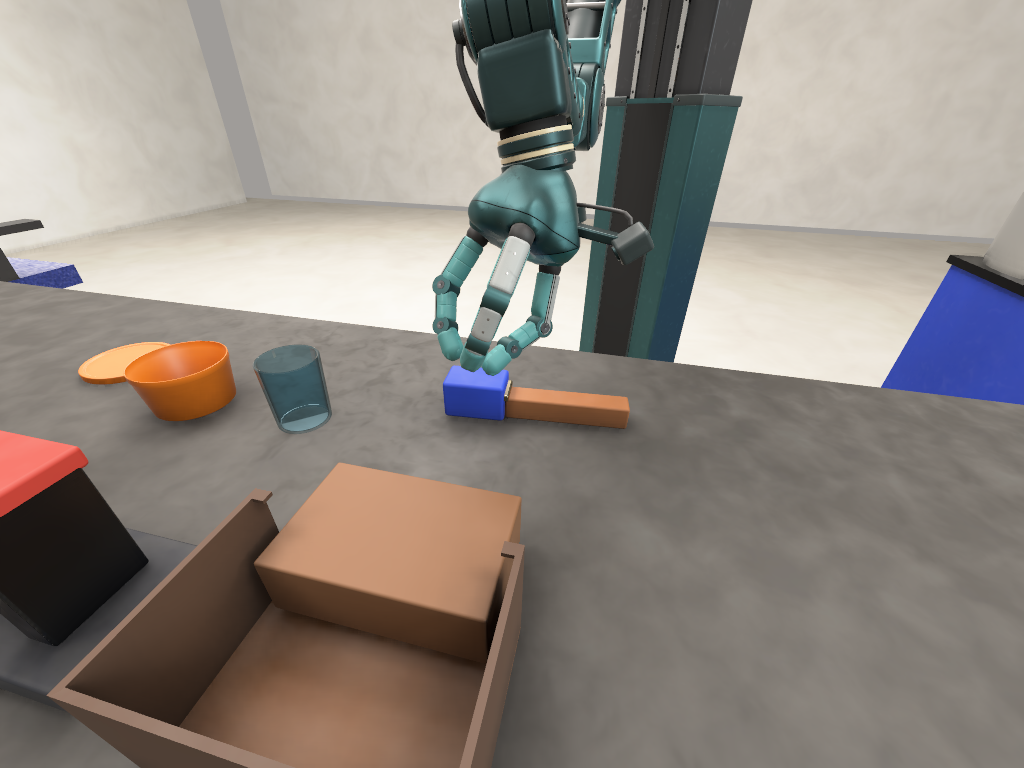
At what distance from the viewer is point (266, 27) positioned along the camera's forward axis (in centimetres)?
501.9

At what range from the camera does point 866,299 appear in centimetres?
287.3

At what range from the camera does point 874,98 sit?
13.544ft

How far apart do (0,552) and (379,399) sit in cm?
32.5

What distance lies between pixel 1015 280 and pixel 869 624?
1.162 metres

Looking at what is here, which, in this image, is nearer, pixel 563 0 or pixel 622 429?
pixel 563 0

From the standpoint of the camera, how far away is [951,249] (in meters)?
4.059

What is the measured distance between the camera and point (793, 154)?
4500mm

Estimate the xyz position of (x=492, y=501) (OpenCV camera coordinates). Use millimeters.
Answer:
(-14, 86, 306)

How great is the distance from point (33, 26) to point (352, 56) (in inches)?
106.88

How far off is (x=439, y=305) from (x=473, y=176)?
5638 millimetres

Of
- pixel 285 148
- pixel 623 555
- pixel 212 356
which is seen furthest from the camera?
pixel 285 148

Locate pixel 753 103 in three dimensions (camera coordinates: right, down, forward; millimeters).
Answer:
(2505, -2910, 4357)

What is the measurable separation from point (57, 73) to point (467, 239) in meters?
5.638

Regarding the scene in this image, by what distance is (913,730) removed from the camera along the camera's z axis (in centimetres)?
24.5

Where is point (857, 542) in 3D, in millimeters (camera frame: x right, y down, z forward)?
(291, 133, 354)

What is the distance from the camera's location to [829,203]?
15.259 ft

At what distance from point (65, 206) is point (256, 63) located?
9.667 feet

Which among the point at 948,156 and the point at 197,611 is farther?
the point at 948,156

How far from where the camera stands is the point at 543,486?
0.402 meters

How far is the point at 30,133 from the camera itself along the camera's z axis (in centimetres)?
348.4

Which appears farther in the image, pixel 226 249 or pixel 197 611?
pixel 226 249

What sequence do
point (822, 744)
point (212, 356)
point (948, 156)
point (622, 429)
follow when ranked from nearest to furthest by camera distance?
point (822, 744) < point (622, 429) < point (212, 356) < point (948, 156)
